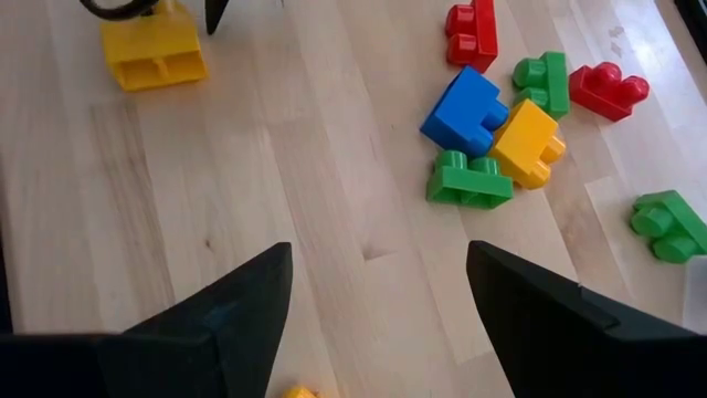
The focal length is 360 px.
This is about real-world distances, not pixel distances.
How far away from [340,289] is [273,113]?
153 millimetres

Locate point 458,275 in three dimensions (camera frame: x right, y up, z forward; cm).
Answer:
(9.0, -6.5, 30.1)

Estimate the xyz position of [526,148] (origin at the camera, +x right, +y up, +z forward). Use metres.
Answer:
(0.150, 0.043, 0.308)

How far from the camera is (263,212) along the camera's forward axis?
0.279m

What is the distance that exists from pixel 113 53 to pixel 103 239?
13.0 cm

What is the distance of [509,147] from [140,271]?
0.994ft

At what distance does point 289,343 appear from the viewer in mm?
262

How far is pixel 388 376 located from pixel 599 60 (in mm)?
398

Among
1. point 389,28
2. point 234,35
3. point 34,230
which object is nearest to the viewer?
point 34,230

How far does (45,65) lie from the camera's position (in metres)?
0.270

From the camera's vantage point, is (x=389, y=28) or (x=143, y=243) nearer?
(x=143, y=243)

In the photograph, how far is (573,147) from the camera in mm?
359

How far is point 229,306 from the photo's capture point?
66 mm

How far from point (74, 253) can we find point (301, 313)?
16.2cm

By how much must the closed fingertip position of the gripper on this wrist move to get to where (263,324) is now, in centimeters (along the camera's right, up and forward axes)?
(-3.0, -0.9, -3.0)

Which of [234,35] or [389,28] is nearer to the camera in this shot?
[234,35]

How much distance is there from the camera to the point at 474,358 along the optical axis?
0.288 meters

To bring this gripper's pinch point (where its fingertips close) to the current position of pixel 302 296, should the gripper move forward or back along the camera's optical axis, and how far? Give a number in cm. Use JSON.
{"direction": "forward", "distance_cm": 16.2}

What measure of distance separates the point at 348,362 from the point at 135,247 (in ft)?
0.576

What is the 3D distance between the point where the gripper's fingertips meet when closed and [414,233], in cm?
19.7

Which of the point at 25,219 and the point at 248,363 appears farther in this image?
the point at 25,219

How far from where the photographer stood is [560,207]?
0.339 m

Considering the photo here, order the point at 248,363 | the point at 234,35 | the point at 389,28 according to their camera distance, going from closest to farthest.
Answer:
the point at 248,363 < the point at 234,35 < the point at 389,28

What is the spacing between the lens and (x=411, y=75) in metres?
0.337

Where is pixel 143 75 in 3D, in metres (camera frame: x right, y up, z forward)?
(-0.159, 0.094, 0.272)

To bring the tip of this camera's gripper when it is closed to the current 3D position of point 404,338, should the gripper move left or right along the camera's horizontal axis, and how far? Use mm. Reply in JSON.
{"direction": "right", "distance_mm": 31}

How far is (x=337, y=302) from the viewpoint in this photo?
0.904 ft
